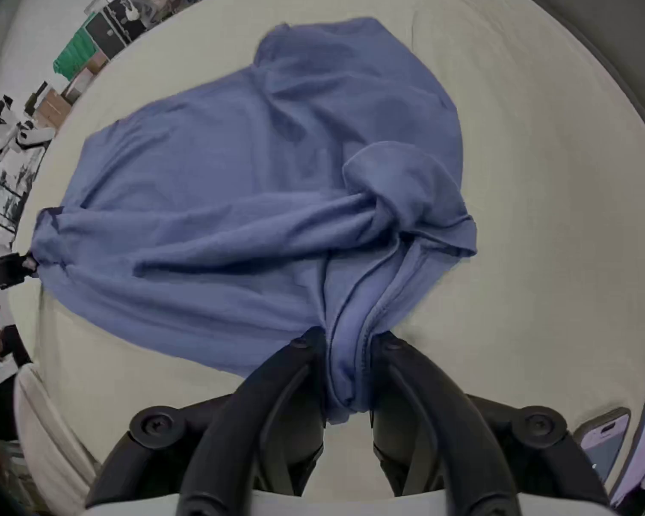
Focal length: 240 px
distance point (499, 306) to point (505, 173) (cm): 9.8
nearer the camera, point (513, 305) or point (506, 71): point (513, 305)
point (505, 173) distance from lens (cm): 13.8
